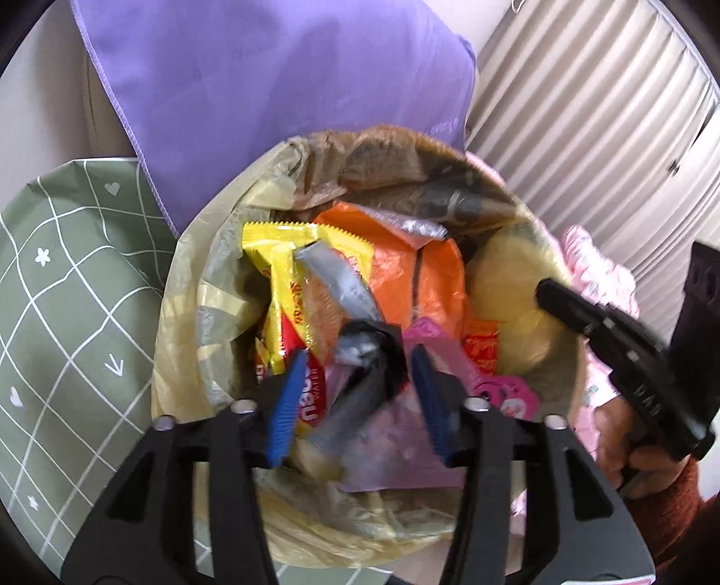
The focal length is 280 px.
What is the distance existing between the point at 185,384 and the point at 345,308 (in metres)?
0.079

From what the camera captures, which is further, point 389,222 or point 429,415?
point 389,222

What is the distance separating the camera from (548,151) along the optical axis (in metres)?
1.322

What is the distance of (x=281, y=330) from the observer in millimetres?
116

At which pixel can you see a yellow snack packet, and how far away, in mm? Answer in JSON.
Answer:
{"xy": [289, 266], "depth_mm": 126}

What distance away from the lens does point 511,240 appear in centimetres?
16.7

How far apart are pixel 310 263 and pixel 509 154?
195.7cm

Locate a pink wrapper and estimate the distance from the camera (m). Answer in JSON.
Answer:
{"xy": [508, 395], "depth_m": 0.132}

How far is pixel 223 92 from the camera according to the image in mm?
117

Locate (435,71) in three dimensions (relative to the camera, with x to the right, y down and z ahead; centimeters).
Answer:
(11.9, -32.7, 31.1)

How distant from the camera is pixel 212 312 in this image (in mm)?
97

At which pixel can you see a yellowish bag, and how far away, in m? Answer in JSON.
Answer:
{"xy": [202, 288], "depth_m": 0.097}

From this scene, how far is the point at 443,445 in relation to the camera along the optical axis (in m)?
0.069

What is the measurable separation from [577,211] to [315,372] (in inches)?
83.67

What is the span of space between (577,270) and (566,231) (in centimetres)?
42.5

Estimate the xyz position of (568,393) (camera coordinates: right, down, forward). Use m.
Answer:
(0.127, 0.063, 0.122)

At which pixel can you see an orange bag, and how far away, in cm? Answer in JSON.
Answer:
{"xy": [418, 279], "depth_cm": 17.8}

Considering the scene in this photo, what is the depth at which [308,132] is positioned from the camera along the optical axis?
0.569ft

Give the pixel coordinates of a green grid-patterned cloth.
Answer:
[67, 292]

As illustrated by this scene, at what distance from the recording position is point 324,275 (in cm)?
12.2

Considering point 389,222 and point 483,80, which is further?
point 483,80

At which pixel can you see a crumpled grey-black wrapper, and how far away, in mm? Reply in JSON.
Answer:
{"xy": [364, 355], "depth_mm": 114}

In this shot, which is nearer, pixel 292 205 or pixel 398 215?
pixel 292 205
